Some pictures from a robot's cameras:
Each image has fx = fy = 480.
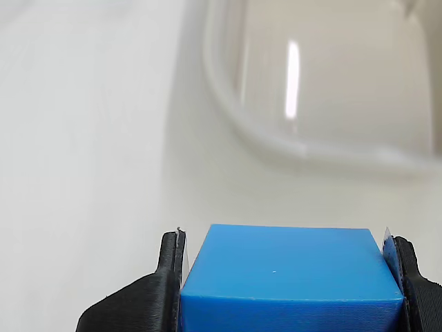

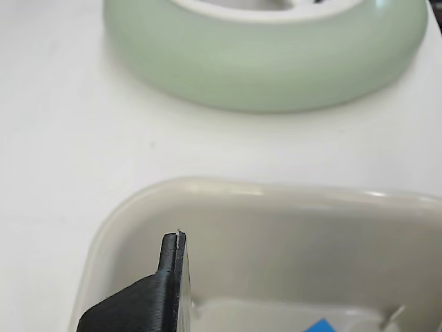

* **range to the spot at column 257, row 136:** 0.339 metres
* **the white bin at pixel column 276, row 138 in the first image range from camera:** 0.316 metres
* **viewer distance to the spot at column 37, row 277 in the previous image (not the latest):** 0.277 metres
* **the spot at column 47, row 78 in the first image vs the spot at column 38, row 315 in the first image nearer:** the spot at column 38, row 315 in the first image
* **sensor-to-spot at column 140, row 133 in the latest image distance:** 0.348 metres
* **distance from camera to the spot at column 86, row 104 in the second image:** 0.371 metres
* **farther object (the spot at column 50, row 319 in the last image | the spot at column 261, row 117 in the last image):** the spot at column 261, row 117 in the last image
